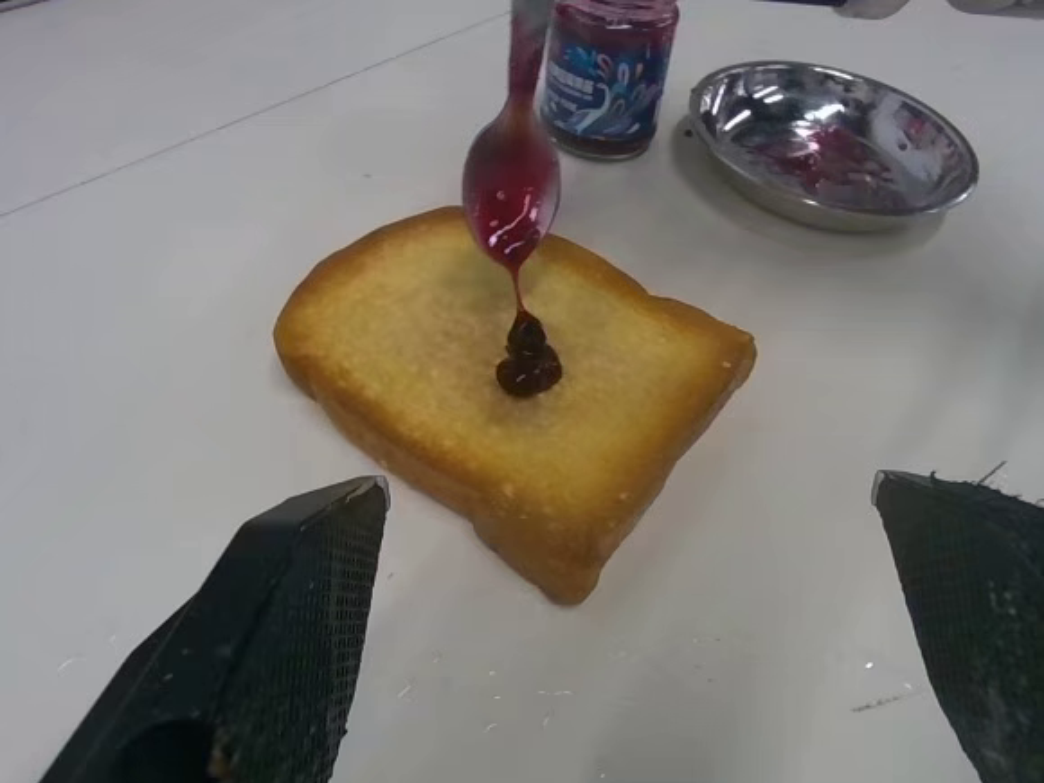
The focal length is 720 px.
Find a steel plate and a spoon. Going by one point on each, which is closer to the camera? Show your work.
Steel plate: pixel (832, 143), depth ≈ 37.1 cm
Spoon: pixel (513, 177), depth ≈ 19.6 cm
Comparison: 19.6 < 37.1
Closer to the camera: spoon
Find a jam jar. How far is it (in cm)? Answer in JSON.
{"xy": [607, 69], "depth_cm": 30.1}
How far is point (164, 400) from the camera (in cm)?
22.5
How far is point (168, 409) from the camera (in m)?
0.223
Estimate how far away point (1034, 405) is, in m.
0.273
